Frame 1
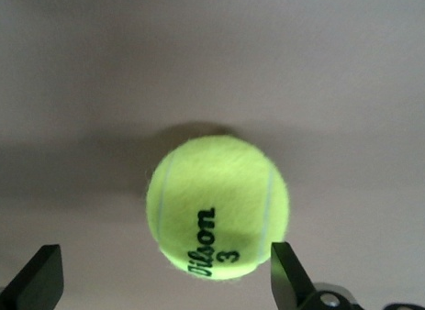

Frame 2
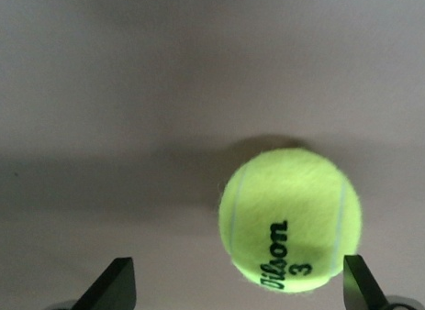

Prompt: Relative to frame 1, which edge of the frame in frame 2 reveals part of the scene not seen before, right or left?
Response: left

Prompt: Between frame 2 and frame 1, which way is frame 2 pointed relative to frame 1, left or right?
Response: left

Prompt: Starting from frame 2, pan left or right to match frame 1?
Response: right

